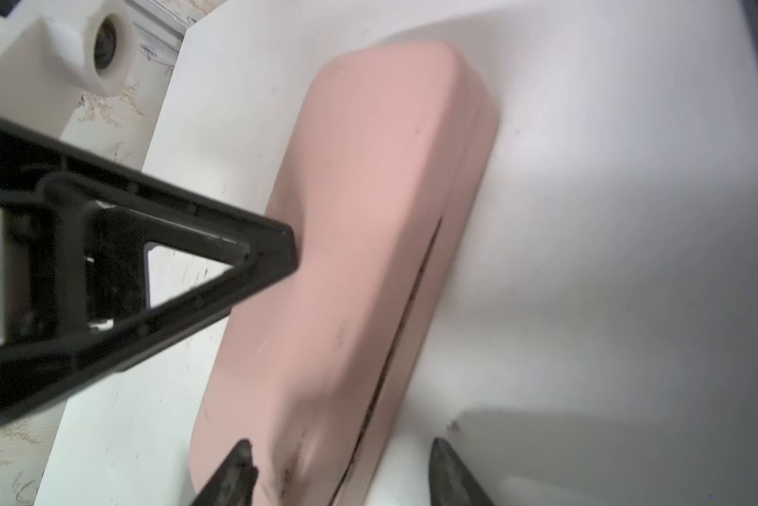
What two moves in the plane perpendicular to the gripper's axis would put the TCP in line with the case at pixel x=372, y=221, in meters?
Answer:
right: 0.010 m, up: 0.055 m
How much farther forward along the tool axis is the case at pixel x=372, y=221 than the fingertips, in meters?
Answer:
0.026 m
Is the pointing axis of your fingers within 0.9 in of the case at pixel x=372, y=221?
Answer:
no
